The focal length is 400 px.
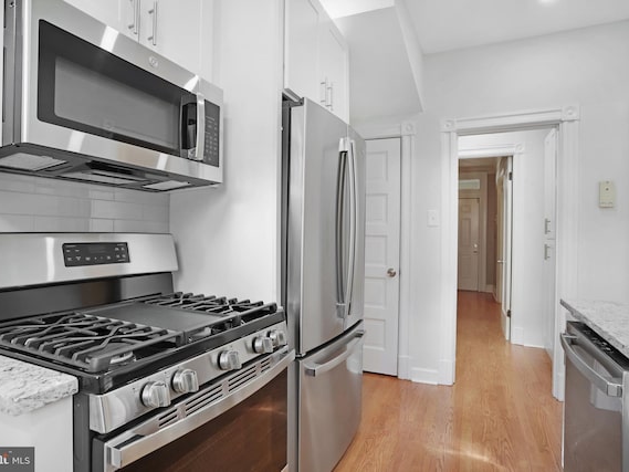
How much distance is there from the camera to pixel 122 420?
782 millimetres

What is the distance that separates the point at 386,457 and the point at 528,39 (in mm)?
2989

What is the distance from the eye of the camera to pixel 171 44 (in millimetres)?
1426

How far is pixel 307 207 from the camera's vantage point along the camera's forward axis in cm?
158

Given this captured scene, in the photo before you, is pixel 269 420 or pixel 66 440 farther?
pixel 269 420

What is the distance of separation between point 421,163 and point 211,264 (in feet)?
6.94

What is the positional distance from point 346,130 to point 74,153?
4.00 ft

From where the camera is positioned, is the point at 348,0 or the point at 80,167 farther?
the point at 348,0

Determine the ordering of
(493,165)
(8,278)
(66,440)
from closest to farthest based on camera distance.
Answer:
1. (66,440)
2. (8,278)
3. (493,165)

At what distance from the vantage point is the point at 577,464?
148cm

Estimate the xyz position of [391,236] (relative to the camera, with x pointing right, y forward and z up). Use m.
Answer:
(0.63, 3.29, 0.00)

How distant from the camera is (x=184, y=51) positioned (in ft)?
4.81

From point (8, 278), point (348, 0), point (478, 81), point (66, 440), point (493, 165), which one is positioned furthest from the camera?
point (493, 165)

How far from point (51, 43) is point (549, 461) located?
2689 millimetres

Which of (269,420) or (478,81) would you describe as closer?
(269,420)

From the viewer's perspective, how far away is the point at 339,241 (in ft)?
6.04

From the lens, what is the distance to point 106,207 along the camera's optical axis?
1549mm

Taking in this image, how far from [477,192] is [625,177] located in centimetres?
563

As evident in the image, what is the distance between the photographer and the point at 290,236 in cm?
157

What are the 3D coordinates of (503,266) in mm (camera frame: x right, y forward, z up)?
(2321, 4943, -380)

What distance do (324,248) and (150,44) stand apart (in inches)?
39.0

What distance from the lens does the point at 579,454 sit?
1.47m

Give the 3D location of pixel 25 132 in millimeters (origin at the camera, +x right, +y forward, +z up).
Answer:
(-661, 914, 238)
